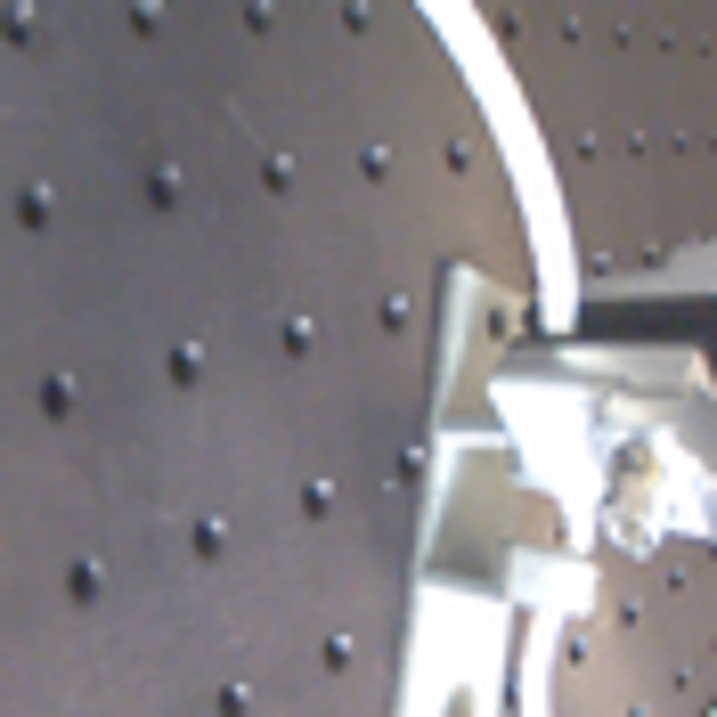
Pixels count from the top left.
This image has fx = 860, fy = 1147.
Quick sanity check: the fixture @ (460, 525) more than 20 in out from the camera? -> No
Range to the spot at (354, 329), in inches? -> Depth: 7.0 in.
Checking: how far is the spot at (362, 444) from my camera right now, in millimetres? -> The depth is 178 mm.
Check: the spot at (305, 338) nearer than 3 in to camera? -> No
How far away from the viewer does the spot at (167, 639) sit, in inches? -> Depth: 5.9 in.
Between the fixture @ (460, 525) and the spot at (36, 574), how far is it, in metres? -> The distance is about 0.094 m.
